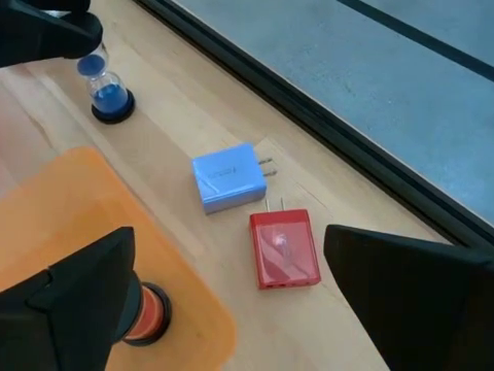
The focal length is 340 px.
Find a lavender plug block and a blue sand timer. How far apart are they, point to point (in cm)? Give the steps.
Lavender plug block: pixel (230, 178), depth ≈ 28.0 cm
Blue sand timer: pixel (103, 89), depth ≈ 32.8 cm
Offset across the image ≈ 14.9 cm
Depth offset = 32.8 − 28.0 = 4.8 cm
Distance = √(offset across the image² + depth offset²) = √(14.9² + 4.8²) = 15.7 cm
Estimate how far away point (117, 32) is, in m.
0.411
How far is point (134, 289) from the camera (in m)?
0.176
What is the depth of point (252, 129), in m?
0.331
